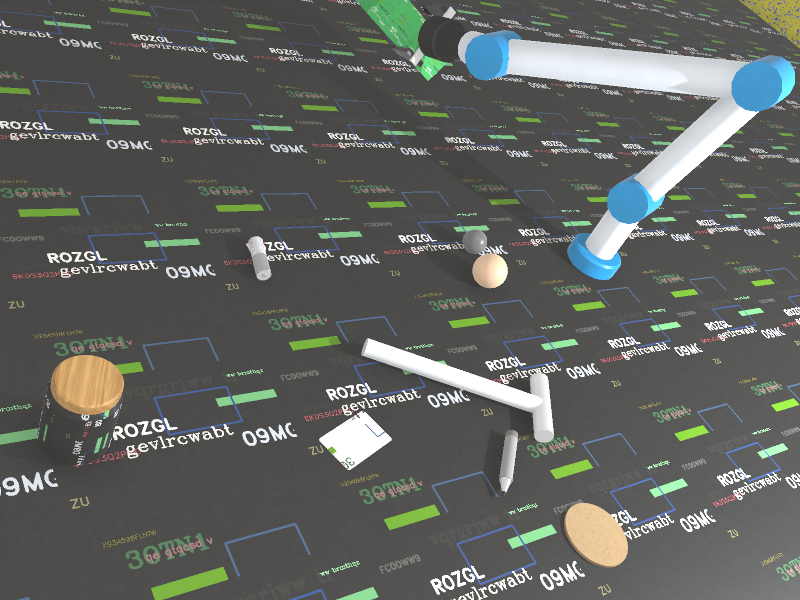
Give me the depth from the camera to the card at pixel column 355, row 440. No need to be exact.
Looks like 105 centimeters.
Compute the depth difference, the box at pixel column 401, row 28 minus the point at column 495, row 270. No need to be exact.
Around 25 centimeters, I think.
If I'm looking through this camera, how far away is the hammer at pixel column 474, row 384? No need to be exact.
Around 118 centimeters.
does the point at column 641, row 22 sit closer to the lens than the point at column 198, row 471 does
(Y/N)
N.
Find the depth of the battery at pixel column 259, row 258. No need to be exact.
It's about 120 centimeters away.
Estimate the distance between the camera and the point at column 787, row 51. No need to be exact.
Somewhere near 334 centimeters.
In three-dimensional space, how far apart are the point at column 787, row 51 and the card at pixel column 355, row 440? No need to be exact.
Straight line: 301 centimeters.
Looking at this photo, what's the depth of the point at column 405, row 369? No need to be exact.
Somewhere near 117 centimeters.
